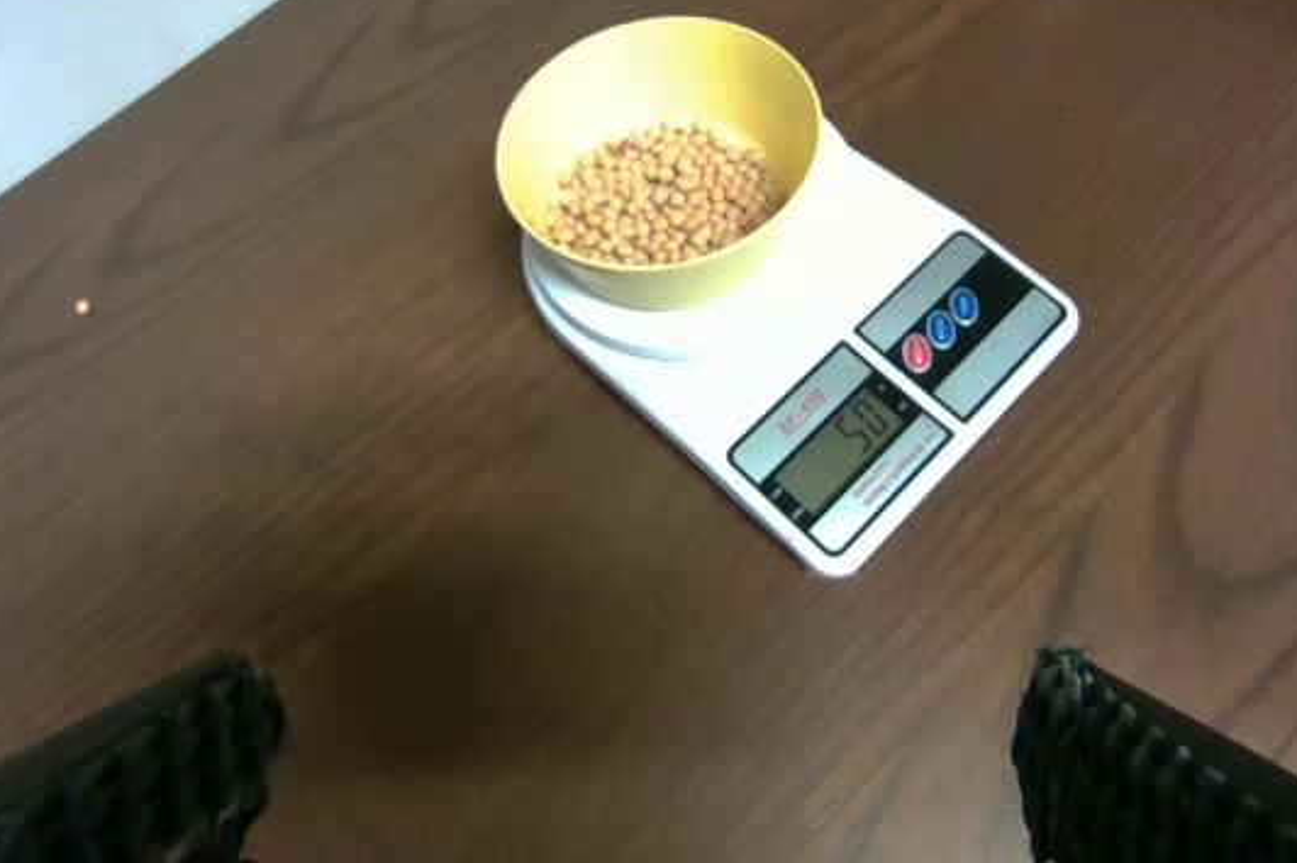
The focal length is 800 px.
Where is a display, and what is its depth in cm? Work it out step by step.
Position in the image: (861, 427)
Edges: (794, 496), (886, 404)
Size in pixels = √((886 - 794)² + (496 - 404)²) = 130 px
Real size ≈ 5.0 cm
Distance = focal length × real size / size in pixels = 800 × 5.0 / 130 = 30.8 cm
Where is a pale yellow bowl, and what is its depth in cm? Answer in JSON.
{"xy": [661, 69], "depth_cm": 32.2}
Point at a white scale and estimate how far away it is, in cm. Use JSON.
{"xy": [830, 379], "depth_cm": 30.4}
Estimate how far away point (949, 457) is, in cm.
29.2
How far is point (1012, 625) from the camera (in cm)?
27.6
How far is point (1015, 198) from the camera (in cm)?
35.6
